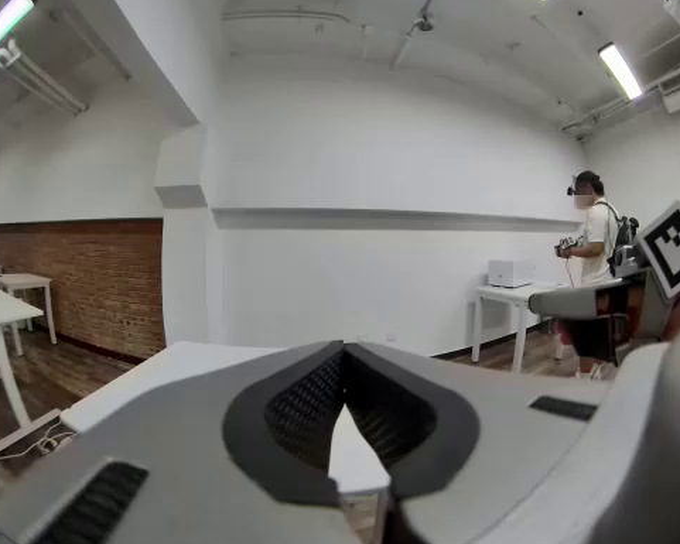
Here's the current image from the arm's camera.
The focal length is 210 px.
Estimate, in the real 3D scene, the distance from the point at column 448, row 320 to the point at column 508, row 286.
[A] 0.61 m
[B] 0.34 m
A
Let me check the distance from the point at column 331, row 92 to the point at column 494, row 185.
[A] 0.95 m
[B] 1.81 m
B
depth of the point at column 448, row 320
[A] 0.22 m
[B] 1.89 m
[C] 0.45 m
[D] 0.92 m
B
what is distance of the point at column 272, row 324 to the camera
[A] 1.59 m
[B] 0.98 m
A
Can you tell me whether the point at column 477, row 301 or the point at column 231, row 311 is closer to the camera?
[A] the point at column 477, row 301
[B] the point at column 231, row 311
B
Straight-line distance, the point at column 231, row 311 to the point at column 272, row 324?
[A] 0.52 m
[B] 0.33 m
B
